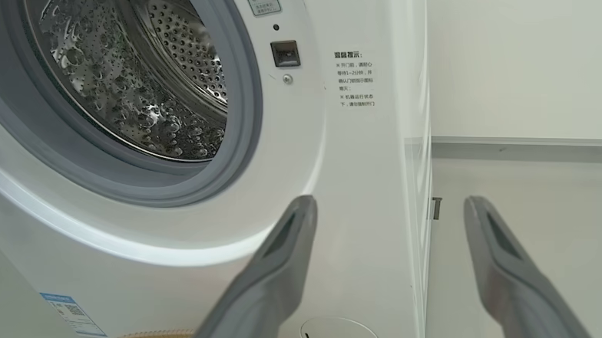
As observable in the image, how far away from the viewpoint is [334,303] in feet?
1.476

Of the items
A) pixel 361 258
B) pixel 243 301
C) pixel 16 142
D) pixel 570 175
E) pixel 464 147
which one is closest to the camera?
pixel 243 301

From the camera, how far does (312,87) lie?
0.321 m

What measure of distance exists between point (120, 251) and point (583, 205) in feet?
2.769

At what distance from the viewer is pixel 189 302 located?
0.530m

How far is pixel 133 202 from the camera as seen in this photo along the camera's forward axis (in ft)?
1.564

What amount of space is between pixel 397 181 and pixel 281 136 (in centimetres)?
11.5

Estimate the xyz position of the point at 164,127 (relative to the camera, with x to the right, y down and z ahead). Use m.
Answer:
(-0.230, -0.071, 0.705)

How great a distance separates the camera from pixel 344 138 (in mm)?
319

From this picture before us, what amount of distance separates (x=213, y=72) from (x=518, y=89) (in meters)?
0.648

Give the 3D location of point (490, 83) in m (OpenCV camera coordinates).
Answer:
(0.426, -0.195, 0.797)

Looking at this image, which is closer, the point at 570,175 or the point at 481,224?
the point at 481,224

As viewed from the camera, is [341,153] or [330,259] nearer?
[341,153]

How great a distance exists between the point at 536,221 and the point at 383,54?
24.94 inches

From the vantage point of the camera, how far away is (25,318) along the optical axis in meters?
0.782

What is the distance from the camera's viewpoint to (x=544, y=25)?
27.01 inches

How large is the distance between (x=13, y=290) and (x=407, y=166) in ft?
2.929

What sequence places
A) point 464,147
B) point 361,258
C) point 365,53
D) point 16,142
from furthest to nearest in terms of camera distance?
point 464,147 → point 16,142 → point 361,258 → point 365,53

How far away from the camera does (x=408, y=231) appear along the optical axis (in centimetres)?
35.8

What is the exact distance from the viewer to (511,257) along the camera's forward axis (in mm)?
75

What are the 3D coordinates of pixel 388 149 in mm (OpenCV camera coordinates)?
(73, -17, 312)

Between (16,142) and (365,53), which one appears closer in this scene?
(365,53)

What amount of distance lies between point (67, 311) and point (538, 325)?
2.401 ft
